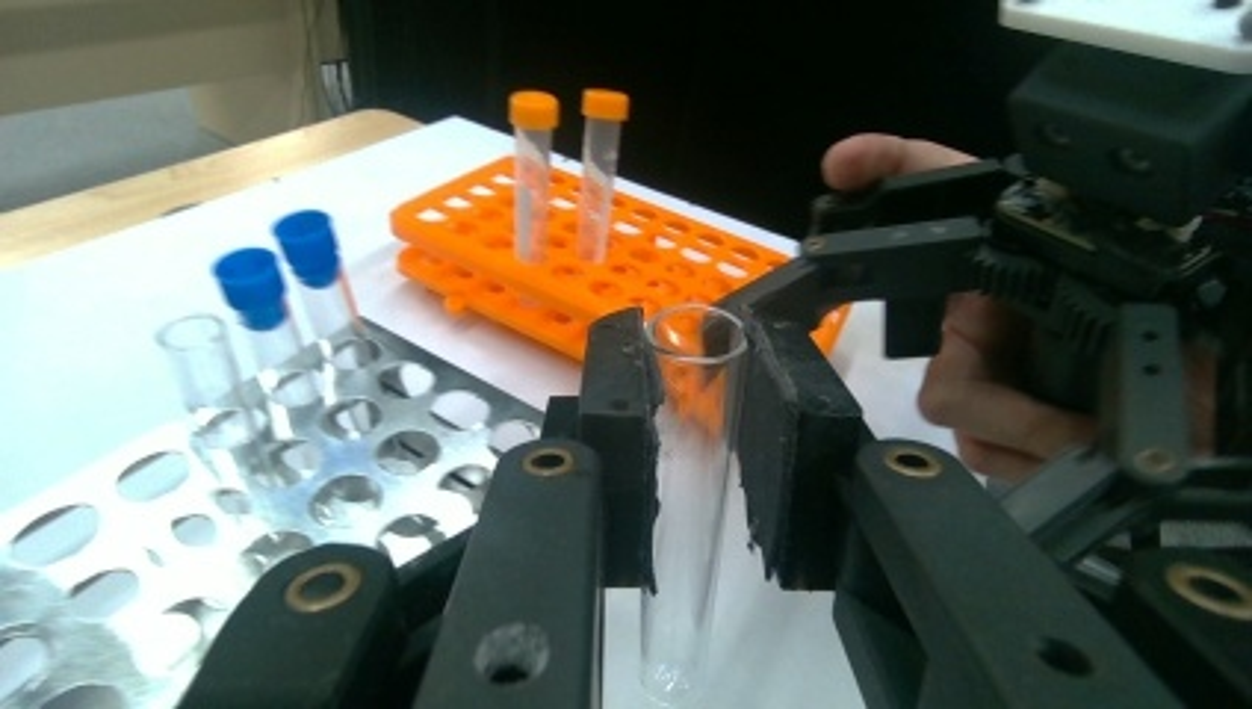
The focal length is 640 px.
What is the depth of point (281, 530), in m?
0.167
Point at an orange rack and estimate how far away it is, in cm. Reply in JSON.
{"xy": [674, 261], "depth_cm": 35.7}
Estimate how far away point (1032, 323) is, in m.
0.205
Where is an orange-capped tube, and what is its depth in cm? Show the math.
Location: (532, 104)
Edge pixels: (532, 93), (532, 261)
Size in pixels = 261 - 93 = 168 px
Actual size ≈ 8.1 cm
Distance from the camera = focal length · actual size / size in pixels = 640 · 8.1 / 168 = 30.9 cm
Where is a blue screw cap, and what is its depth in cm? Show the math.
Location: (302, 228)
Edge pixels: (298, 214), (321, 284)
Size in pixels = √((321 - 298)² + (284 - 214)²) = 74 px
Actual size ≈ 2.1 cm
Distance from the camera = focal length · actual size / size in pixels = 640 · 2.1 / 74 = 18.2 cm
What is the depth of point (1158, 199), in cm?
15.1
